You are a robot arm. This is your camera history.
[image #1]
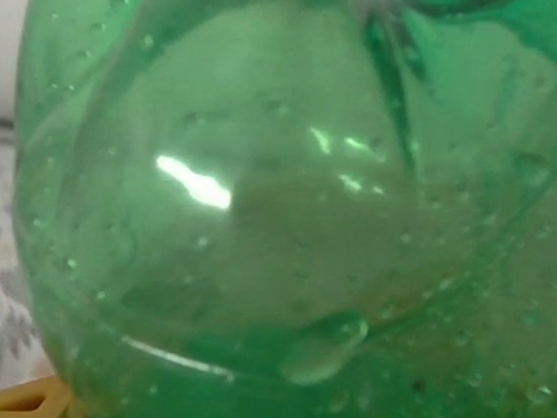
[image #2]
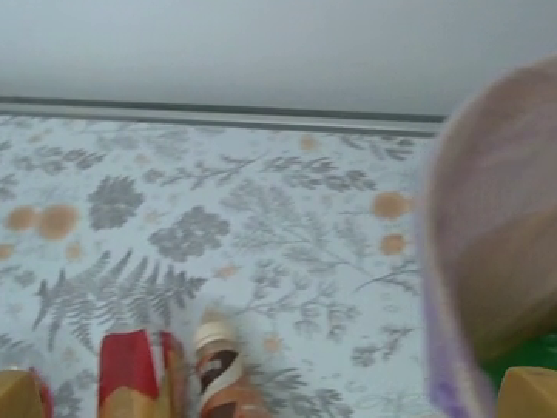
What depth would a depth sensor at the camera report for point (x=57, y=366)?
20.3 inches

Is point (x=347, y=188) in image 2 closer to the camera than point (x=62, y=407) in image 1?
no

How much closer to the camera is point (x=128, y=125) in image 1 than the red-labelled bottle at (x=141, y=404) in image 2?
14.4 inches

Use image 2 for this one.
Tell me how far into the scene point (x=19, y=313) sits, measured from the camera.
21.5 inches

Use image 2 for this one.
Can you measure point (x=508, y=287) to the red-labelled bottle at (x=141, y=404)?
10.1 inches

